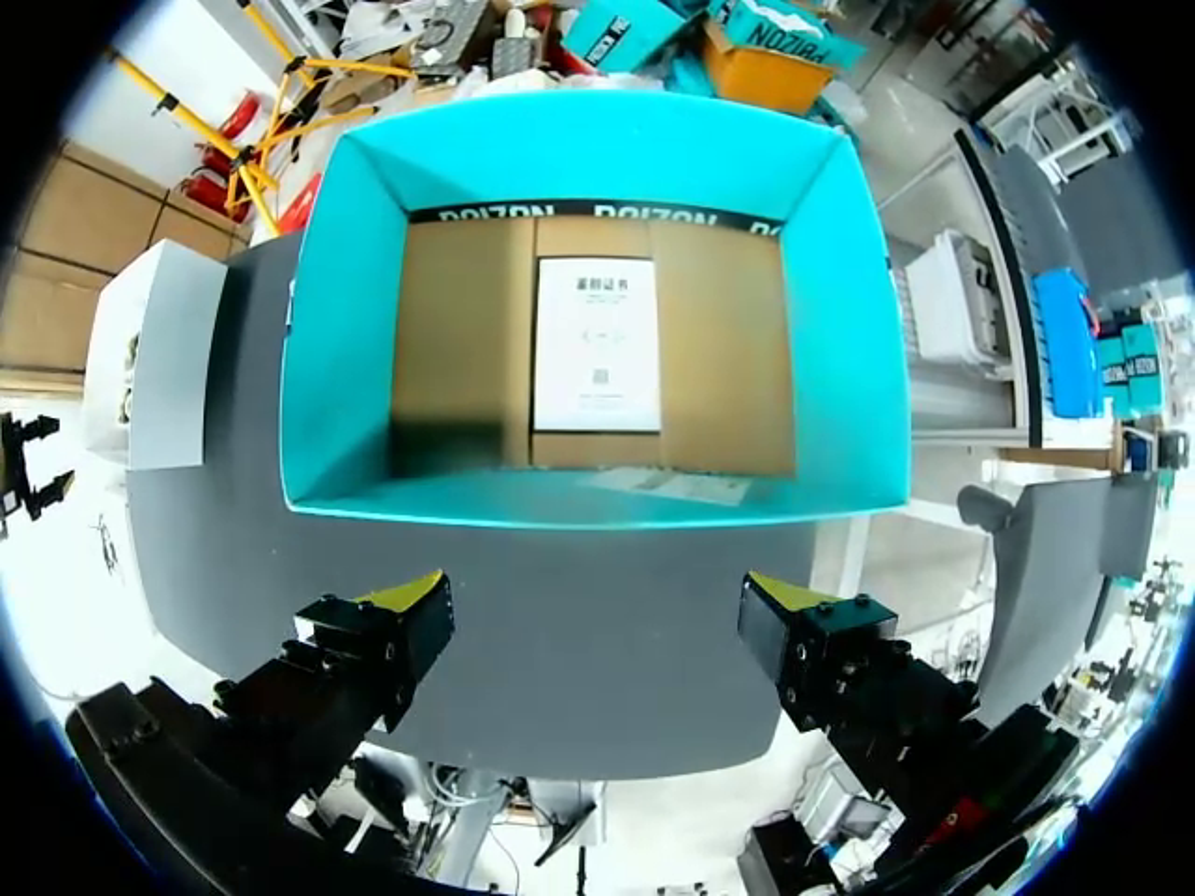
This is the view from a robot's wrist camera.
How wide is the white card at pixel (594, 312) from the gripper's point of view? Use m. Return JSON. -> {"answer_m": 0.11}
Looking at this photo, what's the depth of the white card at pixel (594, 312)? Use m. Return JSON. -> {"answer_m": 0.34}
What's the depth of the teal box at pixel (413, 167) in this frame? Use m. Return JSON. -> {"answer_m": 0.25}
